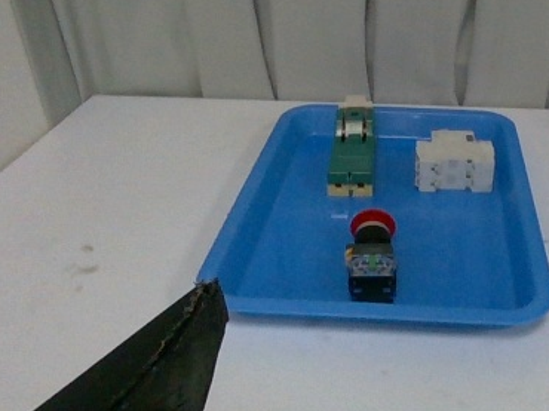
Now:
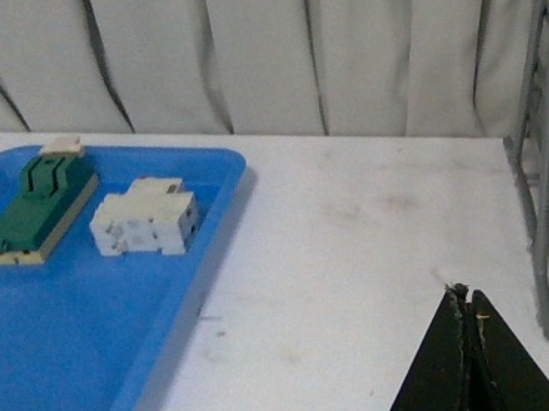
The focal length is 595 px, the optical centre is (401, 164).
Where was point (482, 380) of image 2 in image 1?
on the gripper
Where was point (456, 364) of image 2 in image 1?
on the gripper
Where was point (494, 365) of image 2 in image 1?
on the gripper
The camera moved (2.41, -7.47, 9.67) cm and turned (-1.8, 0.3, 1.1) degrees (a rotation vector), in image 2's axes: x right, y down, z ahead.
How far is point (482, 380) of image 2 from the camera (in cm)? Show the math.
Match in image 1: it moves with the camera, so can't triangulate
Estimated depth ≈ 7.8 cm
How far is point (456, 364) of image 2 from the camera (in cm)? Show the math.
Match in image 1: it moves with the camera, so can't triangulate
Estimated depth ≈ 7.8 cm
